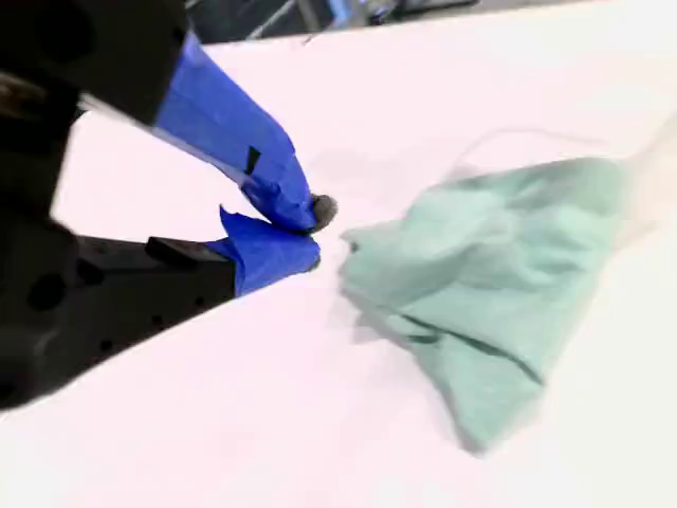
Question: Give the depth of the spot at [489, 441] relative to the camera.
Answer: roughly 0.170 metres

